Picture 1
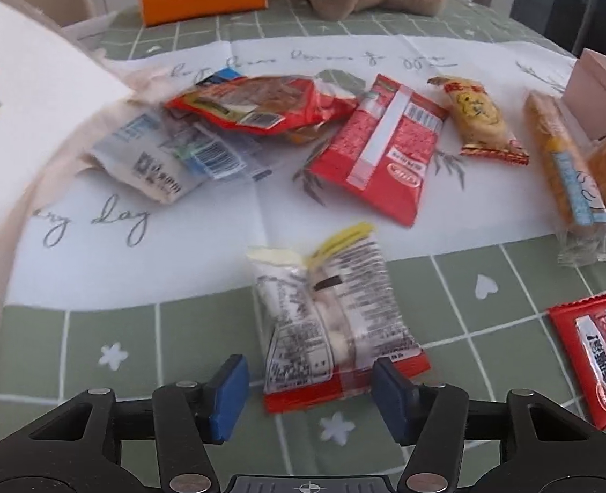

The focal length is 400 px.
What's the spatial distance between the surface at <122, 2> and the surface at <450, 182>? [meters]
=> 1.195 m
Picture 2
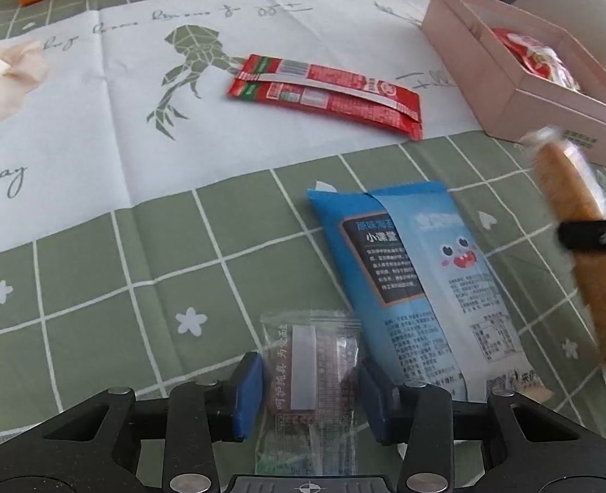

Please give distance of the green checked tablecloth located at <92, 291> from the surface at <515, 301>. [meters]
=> 0.227 m
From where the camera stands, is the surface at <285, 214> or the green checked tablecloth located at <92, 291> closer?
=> The green checked tablecloth located at <92, 291>
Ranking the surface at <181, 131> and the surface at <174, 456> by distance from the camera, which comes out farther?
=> The surface at <181, 131>
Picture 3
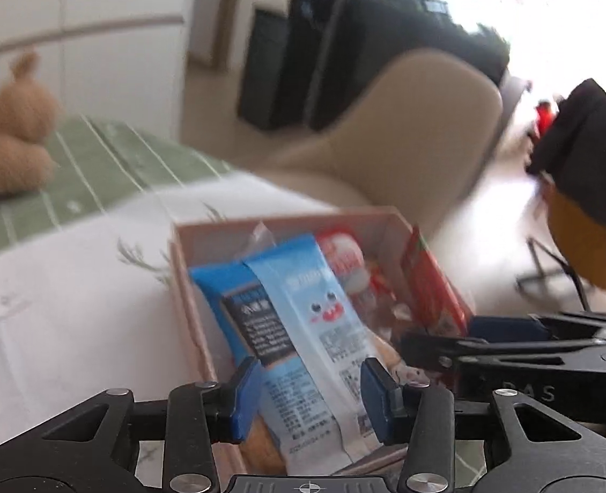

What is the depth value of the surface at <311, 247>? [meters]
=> 0.277 m
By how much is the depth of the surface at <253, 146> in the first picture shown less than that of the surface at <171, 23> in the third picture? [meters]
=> 0.887 m
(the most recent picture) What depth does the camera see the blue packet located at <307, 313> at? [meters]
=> 0.241 m
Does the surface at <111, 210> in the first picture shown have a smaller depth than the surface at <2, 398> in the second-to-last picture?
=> No
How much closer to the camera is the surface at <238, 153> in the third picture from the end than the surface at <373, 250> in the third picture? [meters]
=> 0.154 m
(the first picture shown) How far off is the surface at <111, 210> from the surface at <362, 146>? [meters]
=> 0.154 m
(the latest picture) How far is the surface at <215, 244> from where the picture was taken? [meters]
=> 0.297 m
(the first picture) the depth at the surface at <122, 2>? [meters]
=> 0.966 m
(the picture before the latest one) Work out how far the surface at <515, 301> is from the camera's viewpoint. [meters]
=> 0.209 m
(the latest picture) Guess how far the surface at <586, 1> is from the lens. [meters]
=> 2.285 m
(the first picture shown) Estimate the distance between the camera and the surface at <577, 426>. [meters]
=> 0.067 m
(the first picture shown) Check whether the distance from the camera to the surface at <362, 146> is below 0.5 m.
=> Yes
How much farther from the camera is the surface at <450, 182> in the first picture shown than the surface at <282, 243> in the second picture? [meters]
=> 0.036 m
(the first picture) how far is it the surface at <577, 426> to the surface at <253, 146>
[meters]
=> 0.204 m
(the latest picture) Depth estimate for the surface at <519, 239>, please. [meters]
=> 2.059 m
